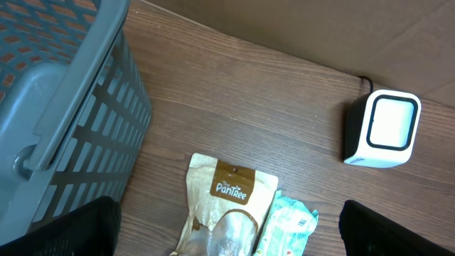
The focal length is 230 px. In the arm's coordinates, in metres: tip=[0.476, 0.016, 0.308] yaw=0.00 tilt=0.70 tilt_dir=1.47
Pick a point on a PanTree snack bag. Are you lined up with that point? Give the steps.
PanTree snack bag: pixel (231, 189)
Spot straight below the gripper: (211, 192)
Offset right in the image ~ 0.031 m
Offset up in the image ~ 0.004 m
Image right, in the arm's axes = (cos(yaw), sin(yaw)) = (cos(0.00), sin(0.00)) = (1.000, 0.000)
Image up, in the arm's axes = (-sin(yaw), cos(yaw)) = (0.000, 1.000)
Move = offset right * image right + offset up * image up = 0.031 * (1.000, 0.000) + 0.004 * (0.000, 1.000) = (0.031, 0.004) m
New position = tip + move = (0.476, 0.016) + (0.031, 0.004) = (0.507, 0.020) m
Distance to move = sqrt(0.031**2 + 0.004**2) = 0.031 m
Lined up (within 0.02 m)? 0.031 >= 0.02, so no
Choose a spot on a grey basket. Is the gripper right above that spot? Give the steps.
Grey basket: pixel (76, 109)
Spot straight below the gripper: (211, 192)
Offset right in the image ~ -0.095 m
Offset up in the image ~ 0.056 m
Image right, in the arm's axes = (cos(yaw), sin(yaw)) = (cos(0.00), sin(0.00)) = (1.000, 0.000)
Image up, in the arm's axes = (-sin(yaw), cos(yaw)) = (0.000, 1.000)
Move = offset right * image right + offset up * image up = -0.095 * (1.000, 0.000) + 0.056 * (0.000, 1.000) = (-0.095, 0.056) m
New position = tip + move = (0.476, 0.016) + (-0.095, 0.056) = (0.381, 0.072) m
Distance to move = sqrt((-0.095)**2 + 0.056**2) = 0.110 m
Lined up (within 0.02 m)? 0.110 >= 0.02, so no
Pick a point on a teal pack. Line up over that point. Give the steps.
Teal pack: pixel (291, 222)
Spot straight below the gripper: (211, 192)
Offset right in the image ~ 0.131 m
Offset up in the image ~ -0.048 m
Image right, in the arm's axes = (cos(yaw), sin(yaw)) = (cos(0.00), sin(0.00)) = (1.000, 0.000)
Image up, in the arm's axes = (-sin(yaw), cos(yaw)) = (0.000, 1.000)
Move = offset right * image right + offset up * image up = 0.131 * (1.000, 0.000) + (-0.048) * (0.000, 1.000) = (0.131, -0.048) m
New position = tip + move = (0.476, 0.016) + (0.131, -0.048) = (0.607, -0.032) m
Distance to move = sqrt(0.131**2 + (-0.048)**2) = 0.140 m
Already lined up (within 0.02 m)? 0.140 >= 0.02, so no
